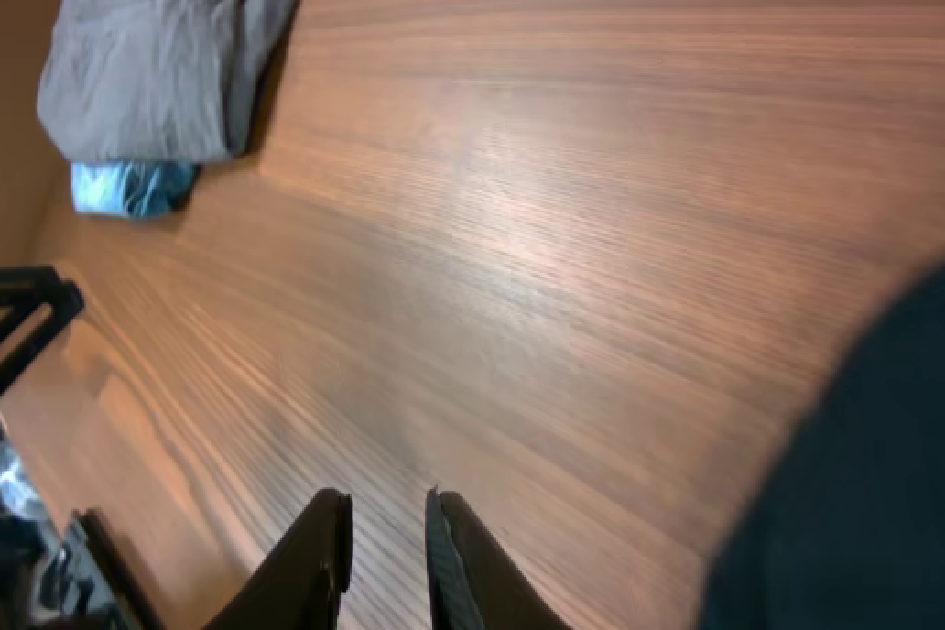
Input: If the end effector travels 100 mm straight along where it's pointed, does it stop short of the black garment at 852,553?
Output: No
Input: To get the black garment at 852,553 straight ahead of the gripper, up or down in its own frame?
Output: It's down.
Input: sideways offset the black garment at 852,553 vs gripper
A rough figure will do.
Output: Just about 0.17 m right.
